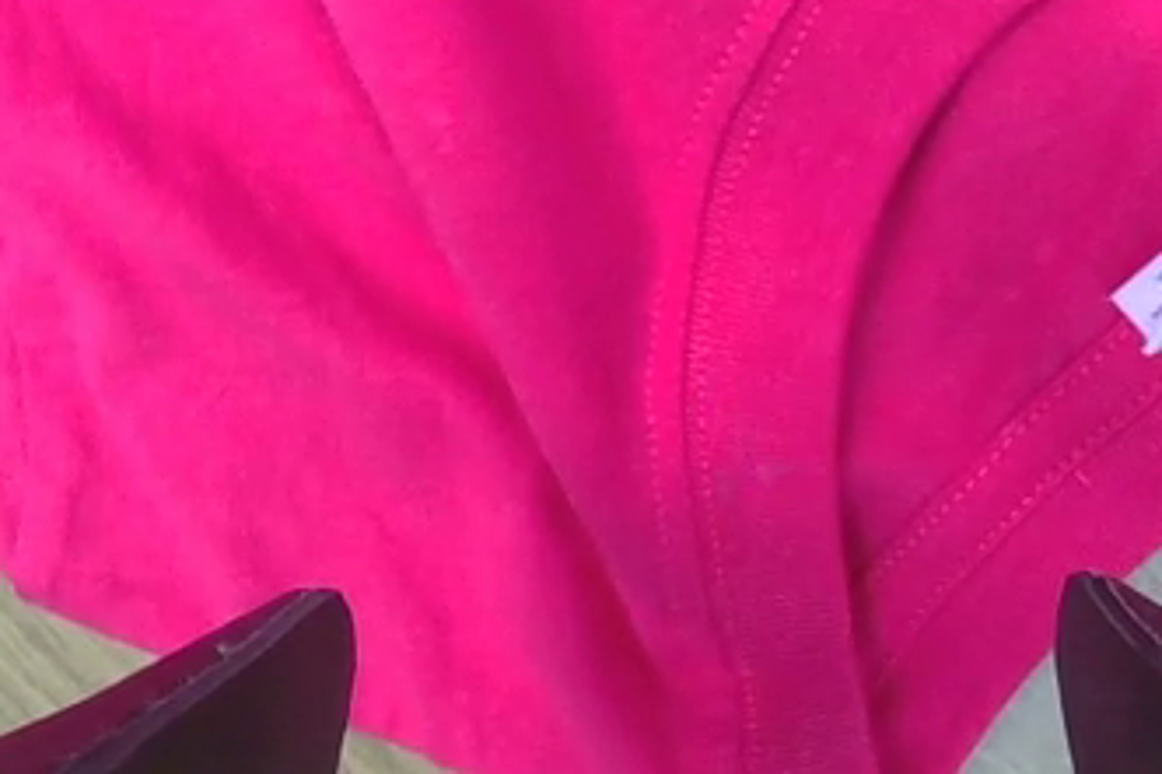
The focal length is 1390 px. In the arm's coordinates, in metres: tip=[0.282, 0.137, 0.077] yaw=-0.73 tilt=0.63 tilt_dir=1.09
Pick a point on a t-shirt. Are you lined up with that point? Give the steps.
T-shirt: at (558, 124)
Going straight down, the gripper lands at: (762, 503)
Error right in the picture ≈ -0.027 m
Error up in the picture ≈ 0.050 m
Picture right, in the arm's axes = (cos(yaw), sin(yaw)) = (cos(-0.73), sin(-0.73)) = (0.745, -0.667)
Picture up, in the arm's axes = (-sin(yaw), cos(yaw)) = (0.667, 0.745)
Move = error right · picture right + error up · picture up = -0.027 · (0.745, -0.667) + 0.050 · (0.667, 0.745) = (0.013, 0.055) m
Target = tip + move = (0.282, 0.137) + (0.013, 0.055) = (0.295, 0.192) m
Length of the move = √(0.013² + 0.055²) = 0.057 m
Lined up (within 0.02 m)? 0.057 ≥ 0.02, so no
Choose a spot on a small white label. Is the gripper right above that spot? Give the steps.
Small white label: at (1156, 299)
Going straight down, the gripper lands at: (762, 503)
Error right in the picture ≈ 0.049 m
Error up in the picture ≈ 0.028 m
Picture right, in the arm's axes = (cos(yaw), sin(yaw)) = (cos(-0.73), sin(-0.73)) = (0.745, -0.667)
Picture up, in the arm's axes = (-sin(yaw), cos(yaw)) = (0.667, 0.745)
Move = error right · picture right + error up · picture up = 0.049 · (0.745, -0.667) + 0.028 · (0.667, 0.745) = (0.055, -0.012) m
Target = tip + move = (0.282, 0.137) + (0.055, -0.012) = (0.337, 0.125) m
Length of the move = √(0.055² + (-0.012)²) = 0.056 m
Lined up (within 0.02 m)? 0.056 ≥ 0.02, so no
